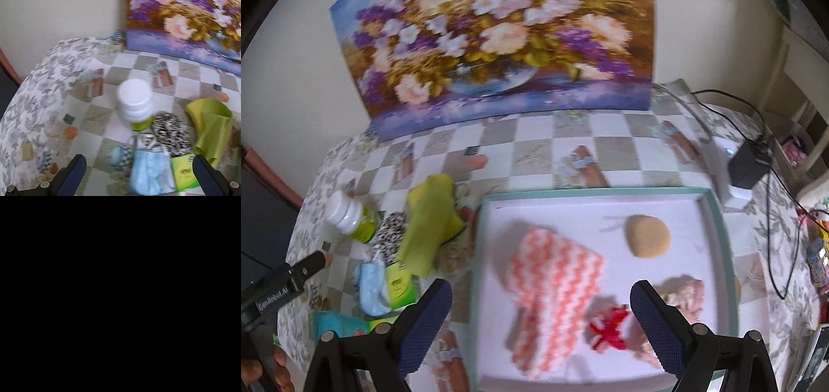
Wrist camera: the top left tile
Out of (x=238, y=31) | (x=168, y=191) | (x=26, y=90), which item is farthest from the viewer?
(x=26, y=90)

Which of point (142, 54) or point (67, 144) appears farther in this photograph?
point (142, 54)

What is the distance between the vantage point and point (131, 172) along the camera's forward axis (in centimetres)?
20.9

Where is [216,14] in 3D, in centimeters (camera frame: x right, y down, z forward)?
(23.2, -23.2, 24.2)

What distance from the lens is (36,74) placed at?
0.465m

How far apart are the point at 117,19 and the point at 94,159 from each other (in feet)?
1.476

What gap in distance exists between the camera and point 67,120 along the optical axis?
0.982 ft

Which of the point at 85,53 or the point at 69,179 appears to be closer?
the point at 69,179

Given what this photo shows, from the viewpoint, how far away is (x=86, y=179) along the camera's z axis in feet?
0.746

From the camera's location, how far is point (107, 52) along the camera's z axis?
0.418 metres

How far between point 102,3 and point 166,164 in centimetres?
52.0

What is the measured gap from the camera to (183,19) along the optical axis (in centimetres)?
29.6

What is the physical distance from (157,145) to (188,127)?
0.078m

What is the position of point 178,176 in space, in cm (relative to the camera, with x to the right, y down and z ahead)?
(9.3, 12.7, 18.4)

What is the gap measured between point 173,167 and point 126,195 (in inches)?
3.94

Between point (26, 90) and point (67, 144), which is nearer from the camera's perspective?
point (67, 144)

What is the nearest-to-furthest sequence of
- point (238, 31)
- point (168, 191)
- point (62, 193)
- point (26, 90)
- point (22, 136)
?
point (62, 193) < point (168, 191) < point (238, 31) < point (22, 136) < point (26, 90)

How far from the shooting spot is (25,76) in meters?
1.037

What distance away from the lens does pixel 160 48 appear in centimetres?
38.3

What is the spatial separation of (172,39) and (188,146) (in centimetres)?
29.2

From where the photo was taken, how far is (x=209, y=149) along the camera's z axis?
0.561 feet

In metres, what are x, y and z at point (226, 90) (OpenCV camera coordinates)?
(0.275, -0.031, 0.283)

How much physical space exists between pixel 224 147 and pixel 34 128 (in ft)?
1.453
